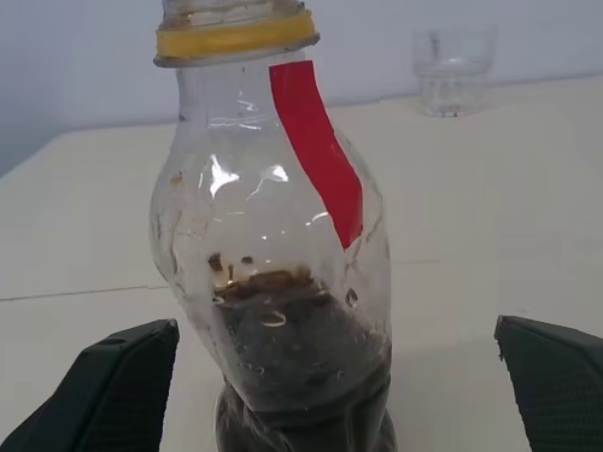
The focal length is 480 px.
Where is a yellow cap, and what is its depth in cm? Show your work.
Position in the image: (180, 45)
Opposite edges: (157, 48), (314, 26)
Size in the image = √((314 - 157)² + (48 - 26)²) = 159 px
Actual size ≈ 3.0 cm
Distance = focal length × actual size / size in the image = 480 × 3.0 / 159 = 9.1 cm
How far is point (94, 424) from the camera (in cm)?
6.4
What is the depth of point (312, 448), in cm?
12.9
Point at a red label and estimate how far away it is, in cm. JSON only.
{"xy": [293, 101], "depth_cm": 9.3}
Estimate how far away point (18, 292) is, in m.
0.323
